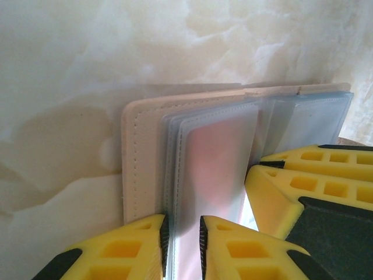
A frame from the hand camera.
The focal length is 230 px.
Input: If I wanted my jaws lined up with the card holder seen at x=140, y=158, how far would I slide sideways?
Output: About 0.015 m to the left, I think.
